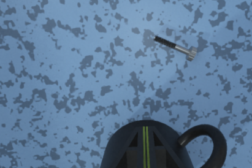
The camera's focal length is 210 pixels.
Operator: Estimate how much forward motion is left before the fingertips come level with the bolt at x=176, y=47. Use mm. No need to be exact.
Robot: 100 mm.
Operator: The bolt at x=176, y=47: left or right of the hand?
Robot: Right.
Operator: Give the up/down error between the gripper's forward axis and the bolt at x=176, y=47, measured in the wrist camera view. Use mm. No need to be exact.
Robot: 32 mm up.
